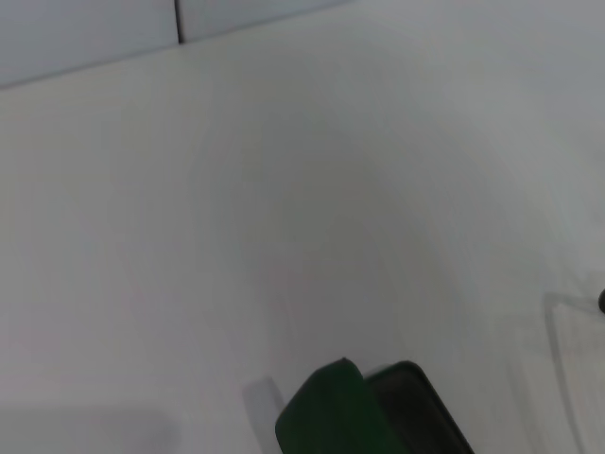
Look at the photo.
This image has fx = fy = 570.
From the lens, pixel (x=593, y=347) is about 34.0 centimetres away.
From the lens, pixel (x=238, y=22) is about 45.7 centimetres away.
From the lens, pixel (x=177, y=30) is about 43.7 centimetres away.
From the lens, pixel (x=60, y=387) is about 31.0 centimetres away.
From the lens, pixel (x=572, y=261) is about 37.1 centimetres away.
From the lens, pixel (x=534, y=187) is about 40.2 centimetres away.
